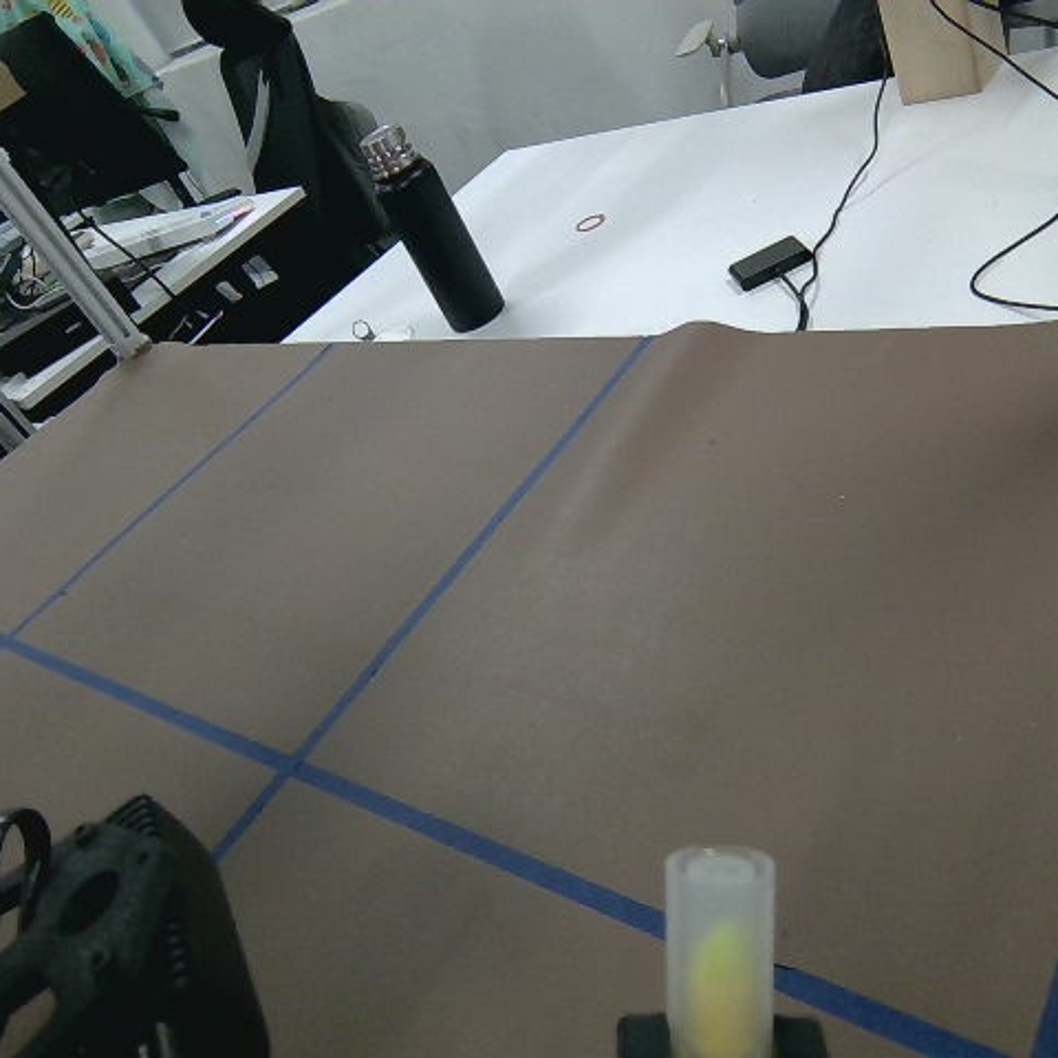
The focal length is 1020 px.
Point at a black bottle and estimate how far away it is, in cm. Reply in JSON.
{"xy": [415, 197], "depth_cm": 108.3}
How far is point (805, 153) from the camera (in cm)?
119.1
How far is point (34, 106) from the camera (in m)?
1.792
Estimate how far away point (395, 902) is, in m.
0.460
